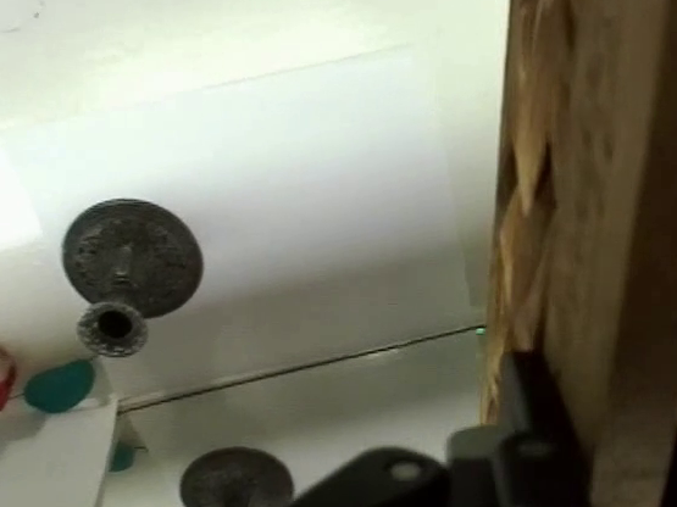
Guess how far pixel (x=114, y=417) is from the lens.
0.676 m

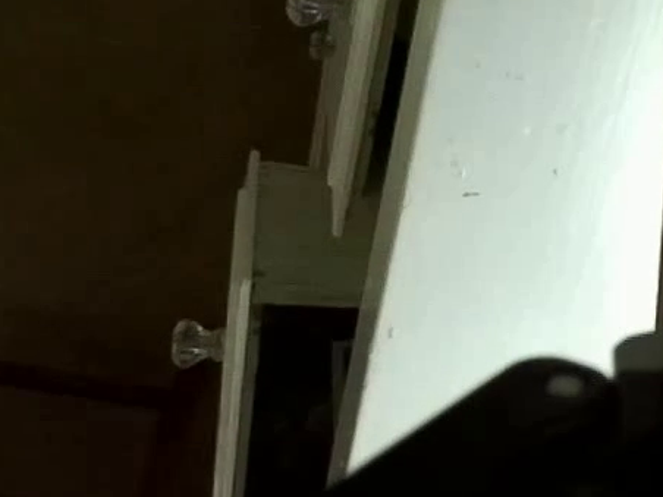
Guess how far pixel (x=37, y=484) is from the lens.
1.726 m

